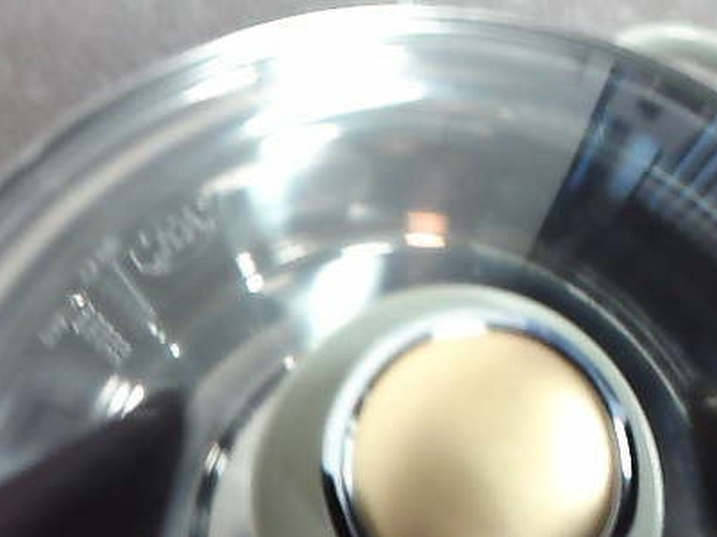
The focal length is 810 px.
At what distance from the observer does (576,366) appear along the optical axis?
0.13 m

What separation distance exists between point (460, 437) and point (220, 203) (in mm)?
122

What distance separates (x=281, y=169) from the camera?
0.738ft

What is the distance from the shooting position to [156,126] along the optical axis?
0.680ft

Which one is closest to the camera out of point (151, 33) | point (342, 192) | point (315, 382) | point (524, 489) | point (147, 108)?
point (524, 489)

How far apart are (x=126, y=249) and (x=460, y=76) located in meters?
0.10

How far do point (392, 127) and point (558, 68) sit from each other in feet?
0.16

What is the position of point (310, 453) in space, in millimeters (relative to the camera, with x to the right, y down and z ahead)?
(-8, 31, 136)

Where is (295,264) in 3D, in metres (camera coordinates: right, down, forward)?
(-0.018, -0.001, 0.241)

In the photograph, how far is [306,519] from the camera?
0.441 feet

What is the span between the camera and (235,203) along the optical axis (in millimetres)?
224

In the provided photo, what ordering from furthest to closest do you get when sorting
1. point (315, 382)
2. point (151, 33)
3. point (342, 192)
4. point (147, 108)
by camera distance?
point (151, 33) > point (342, 192) > point (147, 108) > point (315, 382)

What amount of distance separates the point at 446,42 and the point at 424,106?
0.02 metres

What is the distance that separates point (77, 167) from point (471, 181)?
104mm

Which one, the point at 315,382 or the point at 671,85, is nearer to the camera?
the point at 315,382

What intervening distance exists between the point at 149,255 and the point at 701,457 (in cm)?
14.5

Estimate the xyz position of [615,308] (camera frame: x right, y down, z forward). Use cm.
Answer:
(8.0, 1.3, 24.8)

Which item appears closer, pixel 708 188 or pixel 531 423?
pixel 531 423

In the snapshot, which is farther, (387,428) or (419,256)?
(419,256)

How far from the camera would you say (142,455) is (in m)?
0.12

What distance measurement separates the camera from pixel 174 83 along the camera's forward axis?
0.686 feet

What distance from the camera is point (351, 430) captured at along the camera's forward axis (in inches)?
4.77

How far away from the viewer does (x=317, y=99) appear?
218mm
